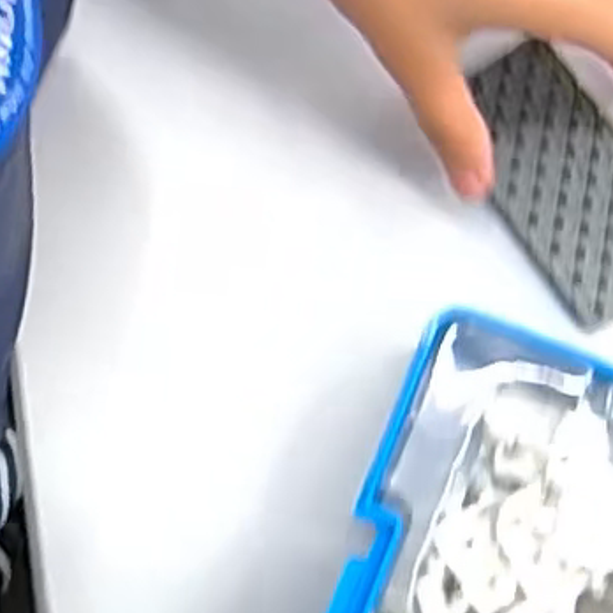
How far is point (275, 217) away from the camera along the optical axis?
36.5 cm

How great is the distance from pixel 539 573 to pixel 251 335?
5.29 inches

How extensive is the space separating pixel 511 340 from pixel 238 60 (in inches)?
6.19

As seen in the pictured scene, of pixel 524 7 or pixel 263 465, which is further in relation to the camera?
pixel 263 465

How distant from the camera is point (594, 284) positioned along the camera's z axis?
339 mm

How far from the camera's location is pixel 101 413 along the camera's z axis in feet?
1.200

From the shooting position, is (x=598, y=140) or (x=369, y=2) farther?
(x=598, y=140)

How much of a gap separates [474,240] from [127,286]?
124mm

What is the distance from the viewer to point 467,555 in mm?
285

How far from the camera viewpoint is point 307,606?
343mm

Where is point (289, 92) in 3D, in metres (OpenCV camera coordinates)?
(-0.006, -0.079, 0.370)

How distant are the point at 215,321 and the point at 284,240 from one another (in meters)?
0.037

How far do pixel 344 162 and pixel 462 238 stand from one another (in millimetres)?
51

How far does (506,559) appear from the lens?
28.0cm

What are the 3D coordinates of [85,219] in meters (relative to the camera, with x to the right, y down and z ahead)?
(-0.078, -0.032, 0.368)

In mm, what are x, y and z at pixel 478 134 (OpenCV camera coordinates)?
(54, -54, 310)

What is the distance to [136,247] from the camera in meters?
0.367

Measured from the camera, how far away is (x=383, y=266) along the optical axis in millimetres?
357

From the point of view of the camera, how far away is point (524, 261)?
0.347 metres

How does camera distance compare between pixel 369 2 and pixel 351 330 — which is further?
pixel 351 330

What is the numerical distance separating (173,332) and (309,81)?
4.05 inches
